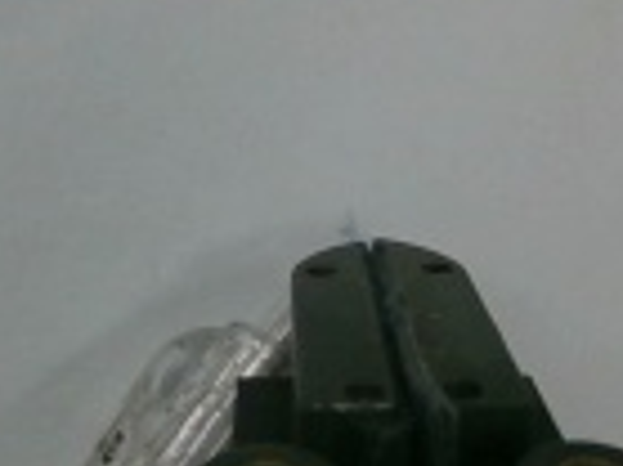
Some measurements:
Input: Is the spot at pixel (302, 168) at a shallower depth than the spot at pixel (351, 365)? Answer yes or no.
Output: no
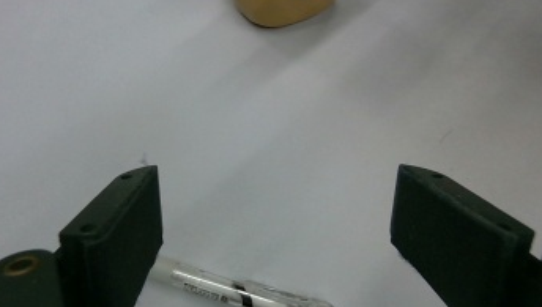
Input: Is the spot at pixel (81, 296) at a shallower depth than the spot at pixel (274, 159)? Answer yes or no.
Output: yes
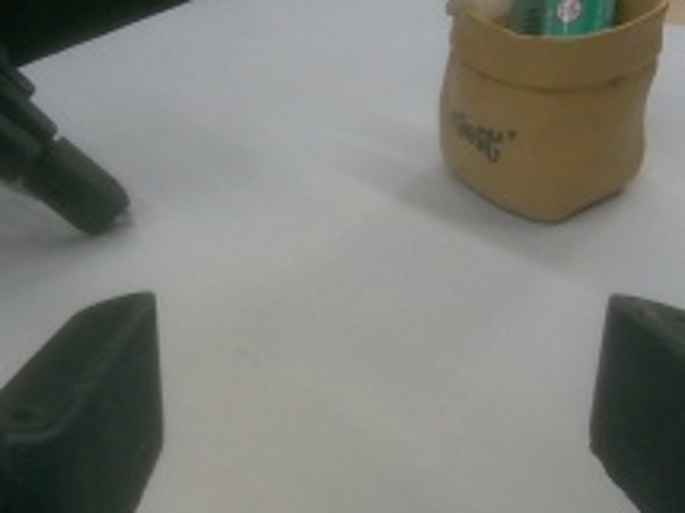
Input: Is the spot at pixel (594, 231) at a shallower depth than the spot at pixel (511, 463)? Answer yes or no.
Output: no
